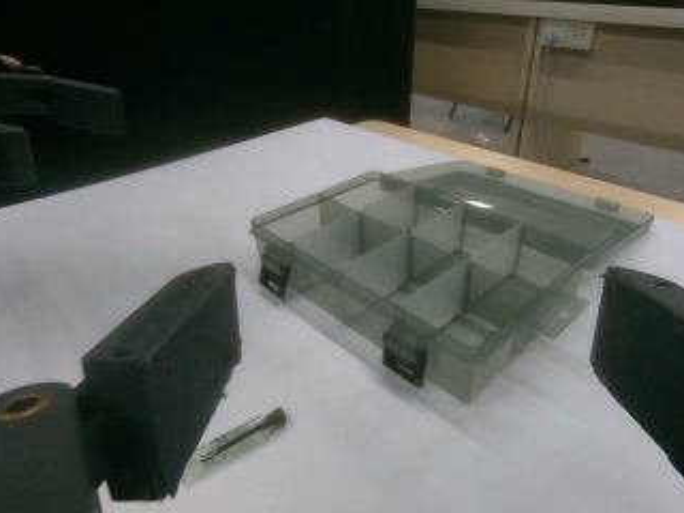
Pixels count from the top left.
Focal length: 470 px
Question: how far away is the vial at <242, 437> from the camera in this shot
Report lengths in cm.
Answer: 22.7 cm from the camera.

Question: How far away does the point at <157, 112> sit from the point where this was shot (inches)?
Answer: The point at <157, 112> sits about 37.3 in away.

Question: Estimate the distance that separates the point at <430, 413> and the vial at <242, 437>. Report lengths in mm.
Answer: Around 94 mm.

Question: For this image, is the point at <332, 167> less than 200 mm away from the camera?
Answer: nope

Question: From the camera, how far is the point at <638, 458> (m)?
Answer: The camera is 0.207 m from the point at <638, 458>.

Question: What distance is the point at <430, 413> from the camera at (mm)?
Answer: The point at <430, 413> sits about 236 mm away.

